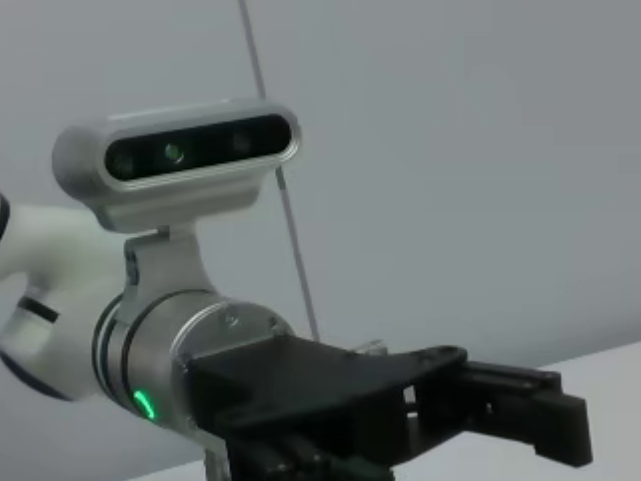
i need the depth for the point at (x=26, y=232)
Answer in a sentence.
I'd estimate 0.576m.
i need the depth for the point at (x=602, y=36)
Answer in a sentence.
I'd estimate 0.895m.
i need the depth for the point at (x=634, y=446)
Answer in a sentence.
I'd estimate 0.738m.
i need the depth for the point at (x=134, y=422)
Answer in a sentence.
I'd estimate 0.882m.
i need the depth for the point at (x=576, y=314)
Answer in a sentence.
I'd estimate 0.927m.
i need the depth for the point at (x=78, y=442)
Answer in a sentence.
I'd estimate 0.878m.
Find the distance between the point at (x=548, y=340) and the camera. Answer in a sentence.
It's about 0.927m away.
